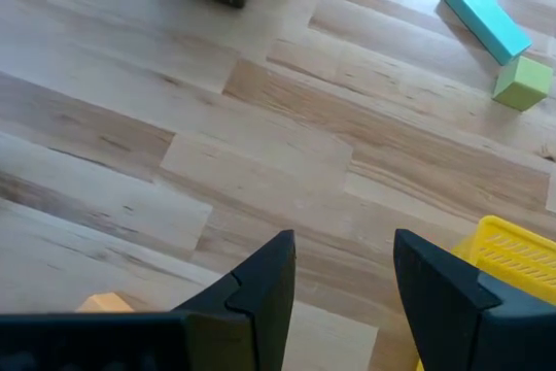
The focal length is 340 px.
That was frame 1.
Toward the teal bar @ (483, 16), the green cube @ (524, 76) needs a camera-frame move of 0.8 in left, 2.6 in up and 1.2 in forward.
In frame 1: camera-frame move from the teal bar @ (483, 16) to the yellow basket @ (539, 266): 0.1 in right, 8.5 in down and 2.8 in back
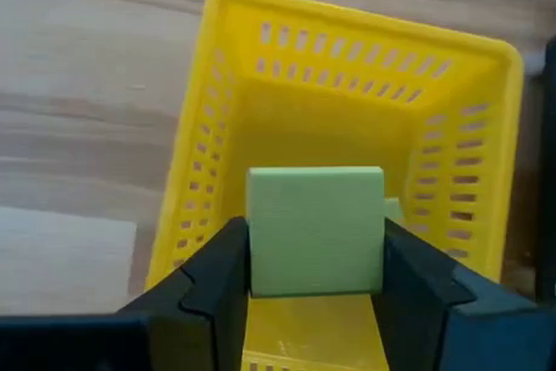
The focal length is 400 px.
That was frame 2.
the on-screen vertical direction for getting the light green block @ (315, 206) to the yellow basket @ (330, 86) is up
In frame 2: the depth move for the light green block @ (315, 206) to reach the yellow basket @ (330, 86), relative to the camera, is farther
